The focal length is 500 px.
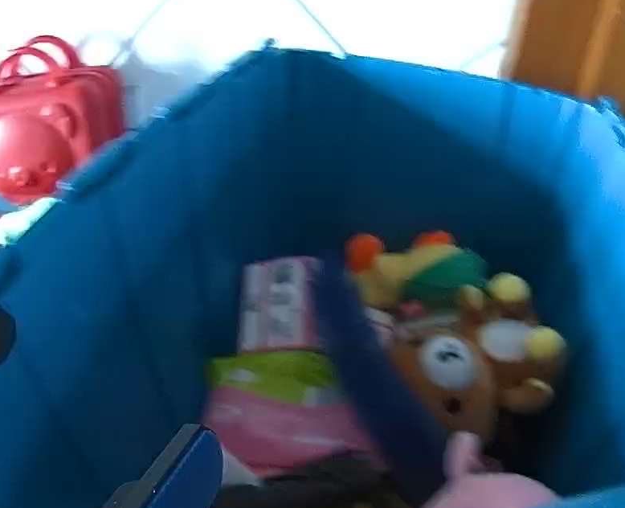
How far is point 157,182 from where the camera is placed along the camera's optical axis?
1.123 feet

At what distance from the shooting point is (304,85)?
555 millimetres

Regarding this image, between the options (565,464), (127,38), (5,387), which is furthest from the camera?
(127,38)

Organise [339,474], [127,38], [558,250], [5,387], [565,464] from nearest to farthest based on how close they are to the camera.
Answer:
[5,387] → [339,474] → [565,464] → [558,250] → [127,38]

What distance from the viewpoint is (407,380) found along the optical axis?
378 millimetres

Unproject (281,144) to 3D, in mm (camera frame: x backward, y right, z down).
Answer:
(-582, -40, -129)

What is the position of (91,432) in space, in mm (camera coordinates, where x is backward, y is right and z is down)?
(-277, -144, 107)

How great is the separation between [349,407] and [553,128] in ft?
1.233

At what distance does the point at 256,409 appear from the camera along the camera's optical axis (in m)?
0.399

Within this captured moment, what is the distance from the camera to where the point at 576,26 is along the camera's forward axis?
23.35 inches

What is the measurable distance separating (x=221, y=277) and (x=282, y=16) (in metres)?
0.465

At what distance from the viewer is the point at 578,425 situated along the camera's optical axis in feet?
1.101

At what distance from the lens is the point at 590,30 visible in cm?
59.3

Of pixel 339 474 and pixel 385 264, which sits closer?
pixel 339 474

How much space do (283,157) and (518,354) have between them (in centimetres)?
35.7

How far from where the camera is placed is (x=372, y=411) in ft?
1.165

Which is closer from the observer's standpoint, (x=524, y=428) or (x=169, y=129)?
(x=169, y=129)

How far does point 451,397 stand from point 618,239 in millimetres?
189

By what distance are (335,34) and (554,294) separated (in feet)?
1.712

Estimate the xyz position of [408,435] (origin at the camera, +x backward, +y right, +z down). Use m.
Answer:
(-0.332, 0.065, 0.129)

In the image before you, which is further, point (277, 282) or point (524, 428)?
point (277, 282)

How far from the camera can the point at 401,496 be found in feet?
1.006

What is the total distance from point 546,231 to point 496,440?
0.889ft
